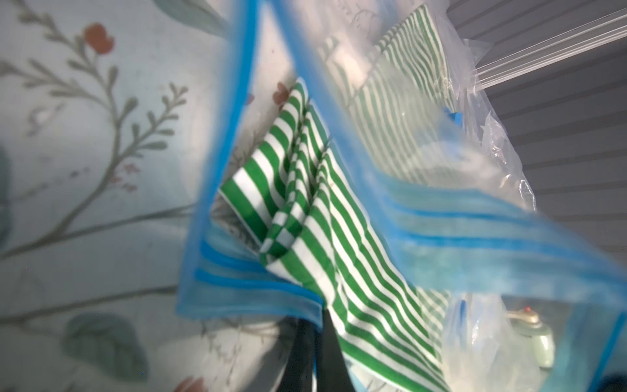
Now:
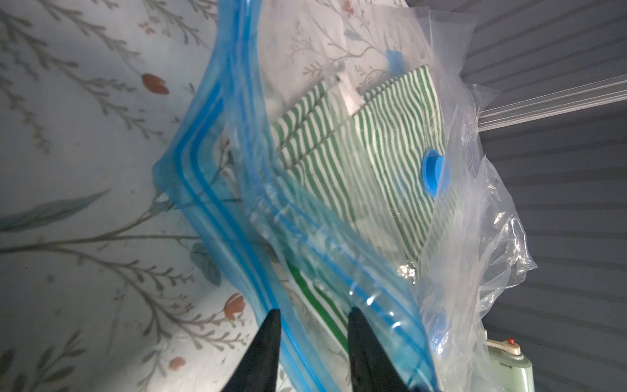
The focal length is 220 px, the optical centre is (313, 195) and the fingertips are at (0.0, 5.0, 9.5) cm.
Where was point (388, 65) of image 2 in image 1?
[377, 6]
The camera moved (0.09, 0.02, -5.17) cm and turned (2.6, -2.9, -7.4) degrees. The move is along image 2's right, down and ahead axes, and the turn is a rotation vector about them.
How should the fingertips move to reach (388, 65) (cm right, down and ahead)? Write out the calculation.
In image 1: (377, 6)
Lens distortion: small
Corrected for the turn = (377, 6) rotated by (-2.6, 2.9, 7.4) degrees = (410, 30)
Parallax in y = 30 - 65 = -35 px
Pixels from centre = 30 - 195 = -165 px
Depth = (focal length × move down - pixels from centre × move ahead) / parallax = (220 × 0.02 - (-165) × (-5.17)) / (-35) = (4.4 - 853.05) / (-35) = -848.65 / (-35) = 24.2 cm
Right of the camera ≈ 8.3 cm
Down from the camera ≈ -13.3 cm
From the fingertips = (right, down, depth) - fingertips = (8.3, -13.3, 24.2) - (0.0, 5.0, 9.5) = (8.3, -18.3, 14.7) cm
Would closing now pinch that exact spot? no
